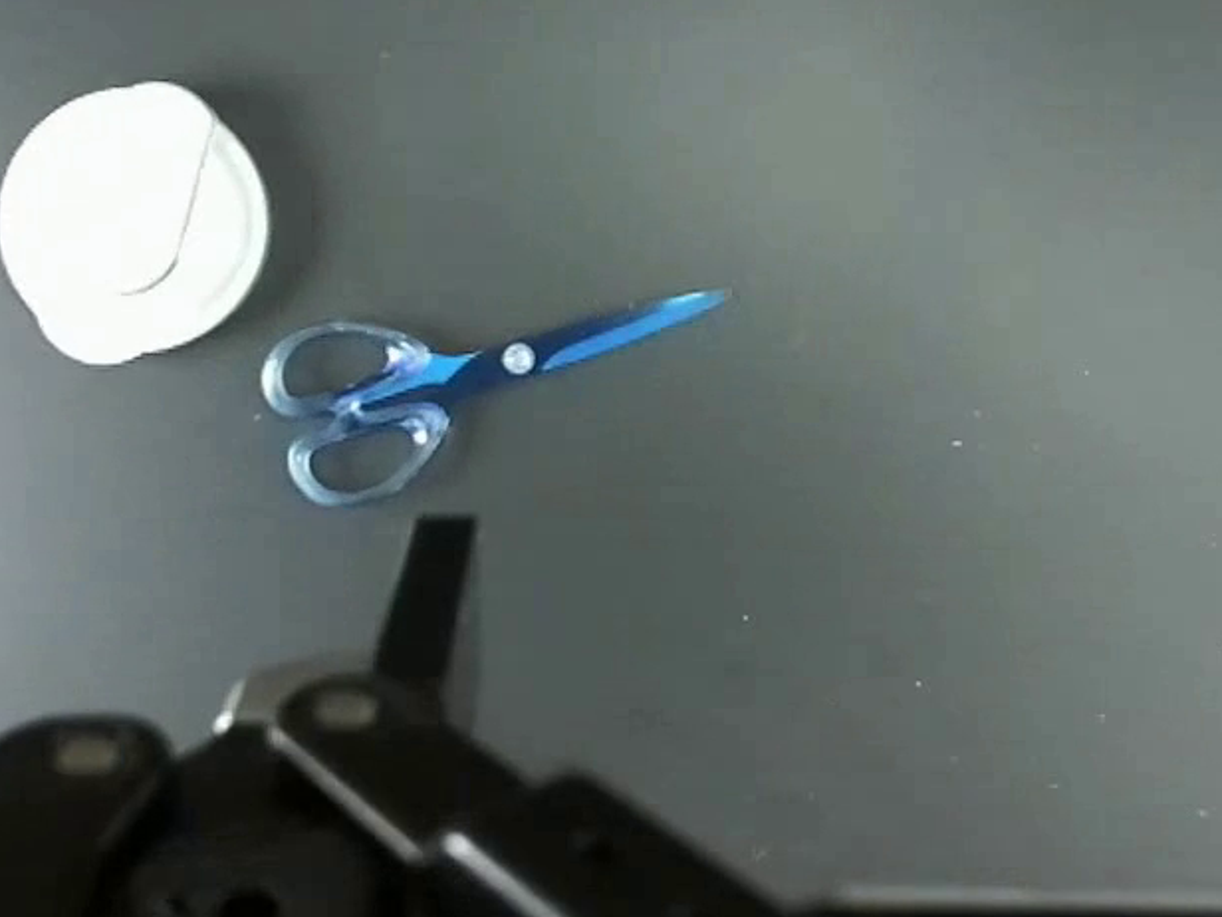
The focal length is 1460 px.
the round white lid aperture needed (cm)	8.9
